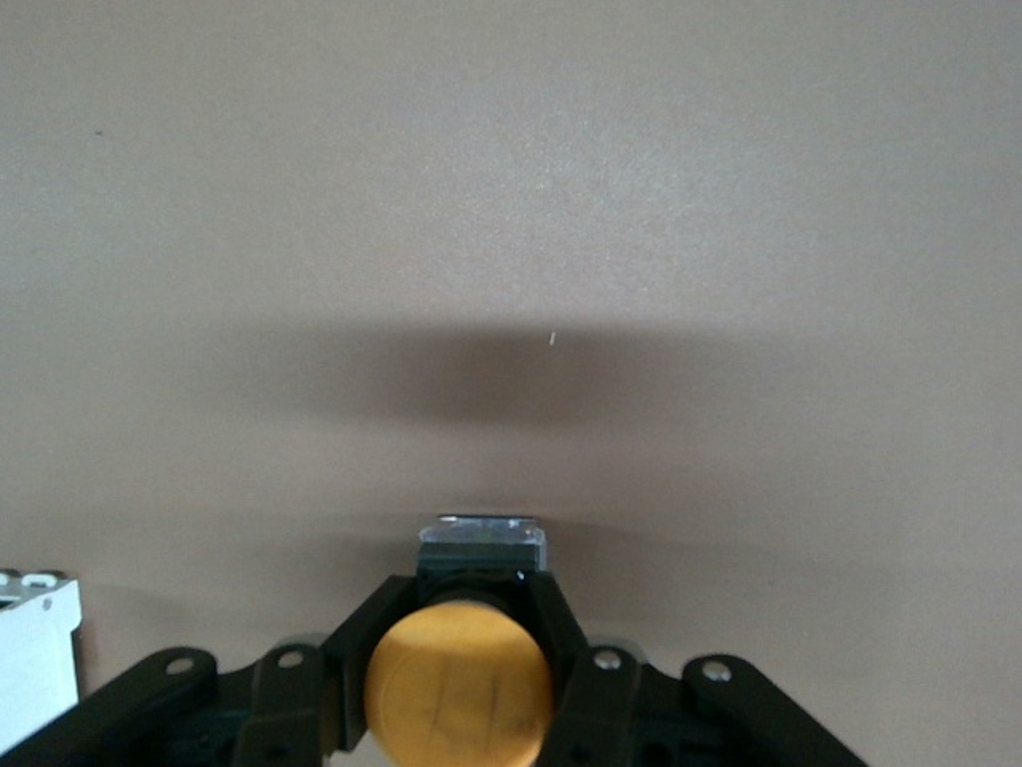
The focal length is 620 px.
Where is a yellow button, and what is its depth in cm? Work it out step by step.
Position in the image: (459, 691)
Edge pixels: (366, 684), (551, 684)
Size in the image = 551 − 366 = 185 px
True size ≈ 3.7 cm
Distance = focal length × true size ÷ size in the image = 620 × 3.7 ÷ 185 = 12.4 cm
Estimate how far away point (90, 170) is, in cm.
19.1
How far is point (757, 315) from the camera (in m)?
0.185
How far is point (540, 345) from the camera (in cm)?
19.0
